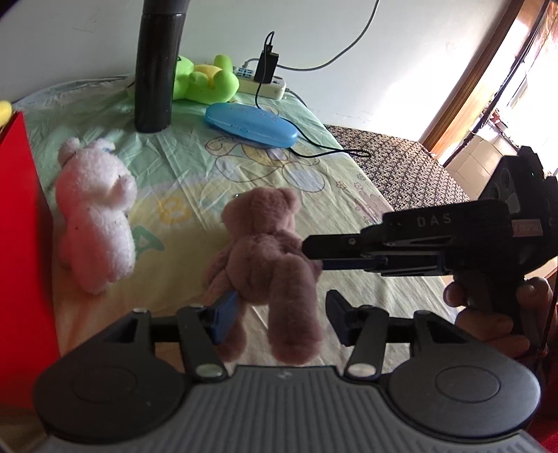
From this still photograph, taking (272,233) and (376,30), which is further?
(376,30)

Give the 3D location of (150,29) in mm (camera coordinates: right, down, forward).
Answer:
(-161, -238, 202)

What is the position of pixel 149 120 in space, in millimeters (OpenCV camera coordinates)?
(-190, -154, 299)

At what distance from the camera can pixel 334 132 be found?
0.787 m

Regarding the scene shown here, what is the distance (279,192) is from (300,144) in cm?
24.1

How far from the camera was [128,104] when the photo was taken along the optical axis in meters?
0.336

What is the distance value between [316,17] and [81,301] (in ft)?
2.340

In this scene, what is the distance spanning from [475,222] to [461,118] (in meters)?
1.318

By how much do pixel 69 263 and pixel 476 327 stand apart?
30.7 centimetres

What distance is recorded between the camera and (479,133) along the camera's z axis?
115.9 centimetres

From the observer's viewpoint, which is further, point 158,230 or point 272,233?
point 158,230

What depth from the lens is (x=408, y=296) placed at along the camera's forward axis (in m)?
0.281

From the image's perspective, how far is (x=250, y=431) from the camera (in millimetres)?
39

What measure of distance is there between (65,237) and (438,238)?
0.265 meters

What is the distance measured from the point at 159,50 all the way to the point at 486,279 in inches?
15.22

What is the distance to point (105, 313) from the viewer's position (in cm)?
16.1

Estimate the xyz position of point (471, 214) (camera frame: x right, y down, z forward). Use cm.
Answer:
(9.7, -0.9, 11.2)

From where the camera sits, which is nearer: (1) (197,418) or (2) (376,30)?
(1) (197,418)

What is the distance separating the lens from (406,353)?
0.750ft

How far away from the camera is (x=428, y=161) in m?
0.999

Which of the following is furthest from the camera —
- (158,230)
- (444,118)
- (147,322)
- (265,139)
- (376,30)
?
(444,118)

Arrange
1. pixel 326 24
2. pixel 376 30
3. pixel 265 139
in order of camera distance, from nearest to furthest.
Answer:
pixel 265 139, pixel 326 24, pixel 376 30

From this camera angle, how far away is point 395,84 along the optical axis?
2.535ft
